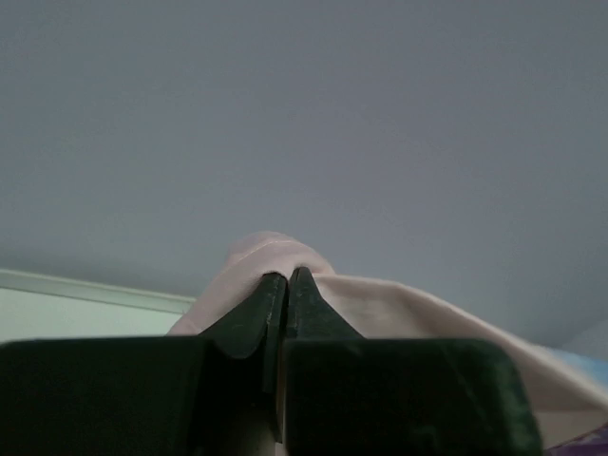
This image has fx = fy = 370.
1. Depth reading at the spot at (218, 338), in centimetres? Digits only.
7.8
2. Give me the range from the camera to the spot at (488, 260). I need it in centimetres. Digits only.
56.3
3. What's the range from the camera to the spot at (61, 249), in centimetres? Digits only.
51.5
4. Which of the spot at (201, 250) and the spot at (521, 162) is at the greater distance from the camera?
spot at (201, 250)
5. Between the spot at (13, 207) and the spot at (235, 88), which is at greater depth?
spot at (13, 207)
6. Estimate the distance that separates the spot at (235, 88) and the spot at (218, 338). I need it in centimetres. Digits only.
32.1
